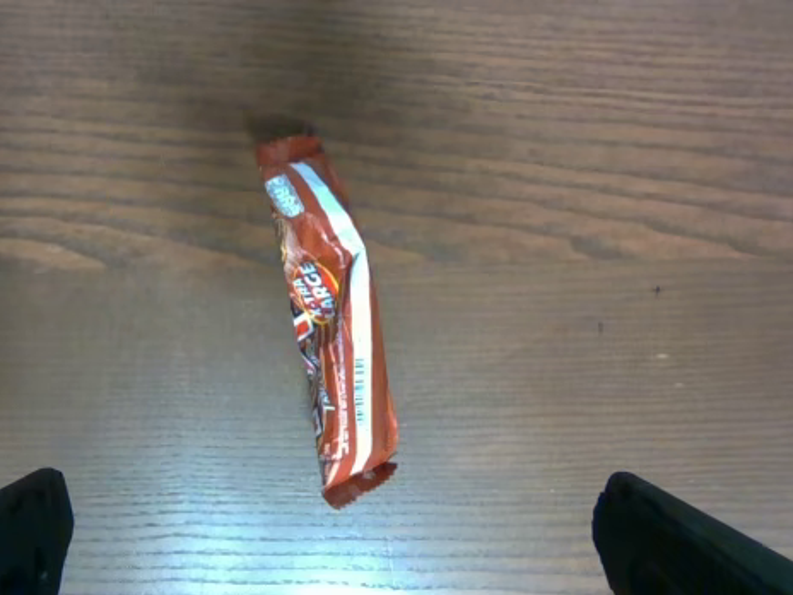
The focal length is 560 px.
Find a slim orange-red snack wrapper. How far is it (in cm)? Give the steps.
Pixel: (327, 267)
Opposite edges: (298, 136), (368, 490)
Apparent size = √((368 − 298)² + (490 − 136)²) = 361 px
Actual size ≈ 16.8 cm
Depth = focal length × actual size ÷ apparent size = 560 × 16.8 ÷ 361 = 26.1 cm
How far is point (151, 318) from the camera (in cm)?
27.5
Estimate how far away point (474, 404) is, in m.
0.289
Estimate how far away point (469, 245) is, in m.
0.292
